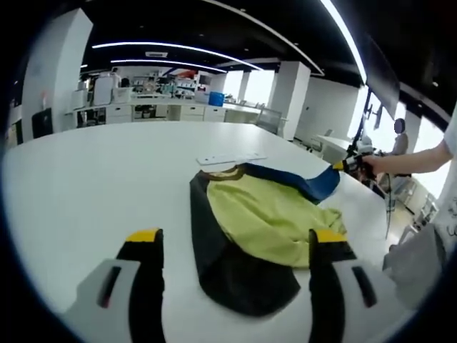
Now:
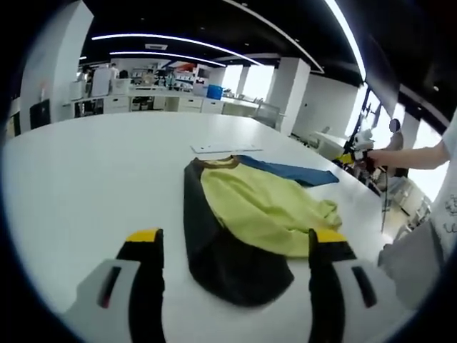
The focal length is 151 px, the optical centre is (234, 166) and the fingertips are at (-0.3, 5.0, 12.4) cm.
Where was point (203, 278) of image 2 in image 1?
[213, 292]
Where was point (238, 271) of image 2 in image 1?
[246, 283]
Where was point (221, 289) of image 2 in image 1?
[230, 301]
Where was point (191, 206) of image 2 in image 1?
[197, 219]
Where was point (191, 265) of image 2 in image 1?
[201, 279]
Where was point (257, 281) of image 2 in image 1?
[264, 292]
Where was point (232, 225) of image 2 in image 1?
[239, 239]
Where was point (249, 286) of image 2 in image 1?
[257, 297]
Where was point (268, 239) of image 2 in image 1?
[274, 251]
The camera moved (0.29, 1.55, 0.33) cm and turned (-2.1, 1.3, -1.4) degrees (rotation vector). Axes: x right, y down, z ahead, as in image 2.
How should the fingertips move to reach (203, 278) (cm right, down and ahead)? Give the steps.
Same point in image 1: (213, 292)
Lens distortion: too large to triangulate
Depth by eye ≈ 14.3 cm
Right of the camera ≈ -3.8 cm
Down from the camera ≈ 13.6 cm
From the fingertips = (right, down, depth) − fingertips = (-3.8, 13.6, 14.3) − (-0.3, 5.0, 12.4) = (-3.5, 8.6, 1.9) cm
Between the fingers? no
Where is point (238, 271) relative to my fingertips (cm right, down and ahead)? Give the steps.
Same point in image 1: (246, 283)
Lens distortion: too large to triangulate
Depth by eye ≈ 16.0 cm
Right of the camera ≈ 0.5 cm
Down from the camera ≈ 13.5 cm
From the fingertips = (right, down, depth) − fingertips = (0.5, 13.5, 16.0) − (-0.3, 5.0, 12.4) = (0.8, 8.5, 3.6) cm
Between the fingers? no
